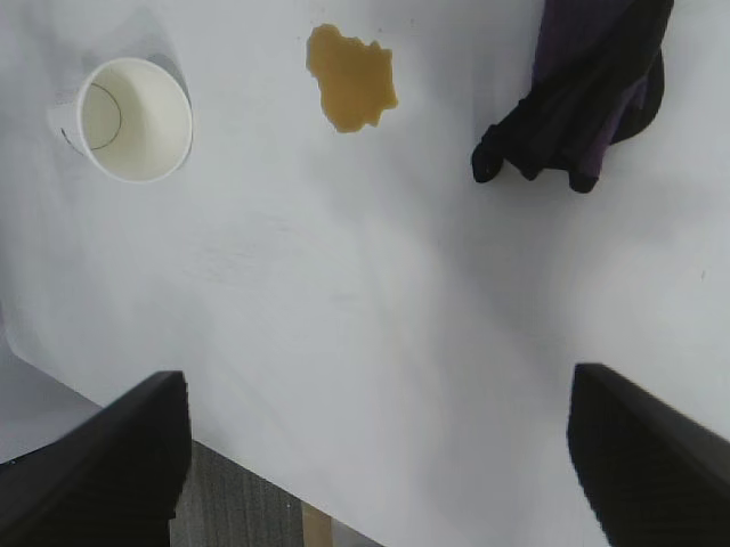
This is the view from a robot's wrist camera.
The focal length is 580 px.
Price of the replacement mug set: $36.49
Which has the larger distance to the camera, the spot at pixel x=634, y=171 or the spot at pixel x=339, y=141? the spot at pixel x=339, y=141
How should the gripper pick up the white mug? Grip it gently by the handle or rim and keep it level in case there is something inside.
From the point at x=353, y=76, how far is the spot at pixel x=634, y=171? about 16.5 cm
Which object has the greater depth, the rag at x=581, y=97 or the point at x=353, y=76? the point at x=353, y=76
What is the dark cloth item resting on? The white tabletop
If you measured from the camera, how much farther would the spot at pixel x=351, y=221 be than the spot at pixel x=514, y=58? about 7.5 cm
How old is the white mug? I can't tell the mug's age from a photo.
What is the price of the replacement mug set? $36.49
